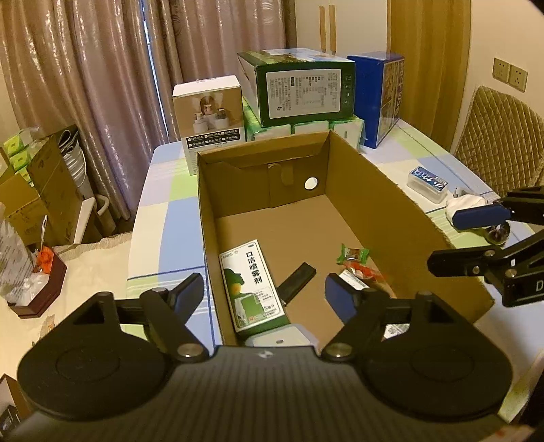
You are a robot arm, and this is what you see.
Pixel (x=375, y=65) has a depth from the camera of 454 millimetres.
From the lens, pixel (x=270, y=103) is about 443 millimetres away.
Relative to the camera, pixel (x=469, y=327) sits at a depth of 55 millimetres.
